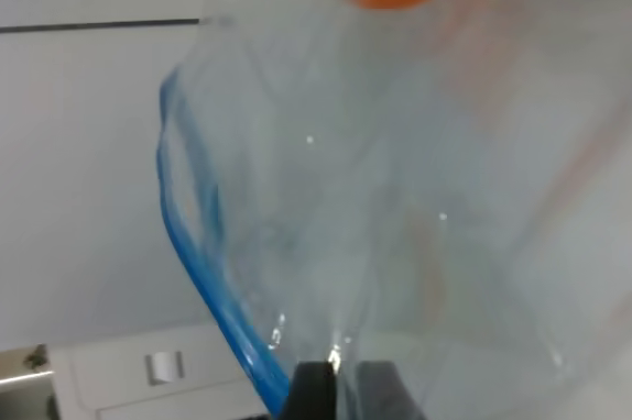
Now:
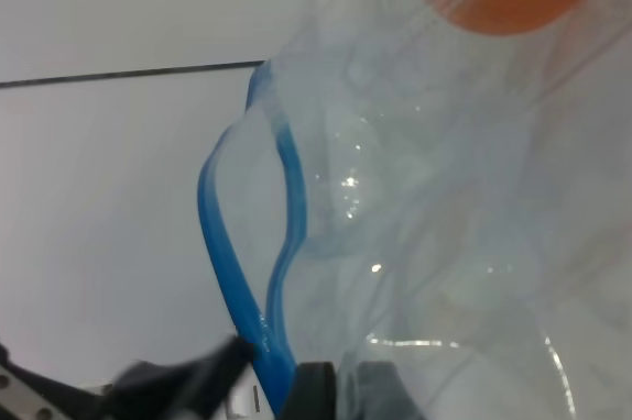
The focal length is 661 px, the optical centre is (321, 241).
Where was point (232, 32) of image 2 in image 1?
out of view
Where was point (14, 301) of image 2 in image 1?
out of view
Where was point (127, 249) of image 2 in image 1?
[34, 209]
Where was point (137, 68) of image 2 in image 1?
[42, 23]
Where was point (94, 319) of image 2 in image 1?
[0, 281]
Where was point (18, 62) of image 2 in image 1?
out of view
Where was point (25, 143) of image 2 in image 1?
out of view
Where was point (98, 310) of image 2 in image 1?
[5, 272]
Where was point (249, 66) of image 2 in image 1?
[160, 25]
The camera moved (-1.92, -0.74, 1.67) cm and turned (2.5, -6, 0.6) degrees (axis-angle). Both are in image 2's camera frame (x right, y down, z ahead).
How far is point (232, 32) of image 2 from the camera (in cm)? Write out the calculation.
Match in image 1: out of view, so can't triangulate
Estimated depth ≈ 66.8 cm
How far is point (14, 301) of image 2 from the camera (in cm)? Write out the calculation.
Match in image 1: out of view, so can't triangulate
Estimated depth ≈ 75.8 cm
